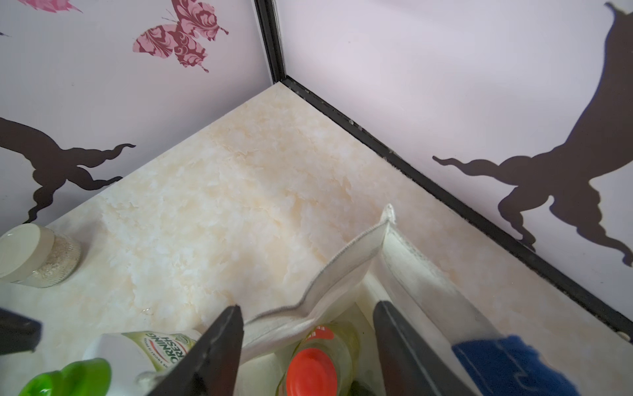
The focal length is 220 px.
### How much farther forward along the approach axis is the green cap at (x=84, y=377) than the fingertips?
That'd be 1.7 centimetres.

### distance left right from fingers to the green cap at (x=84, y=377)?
Approximately 15.1 centimetres to the left.

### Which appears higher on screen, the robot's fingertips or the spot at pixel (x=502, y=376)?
The robot's fingertips are higher in the image.

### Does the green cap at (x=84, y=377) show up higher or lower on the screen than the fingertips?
The green cap at (x=84, y=377) is lower in the 2D image.

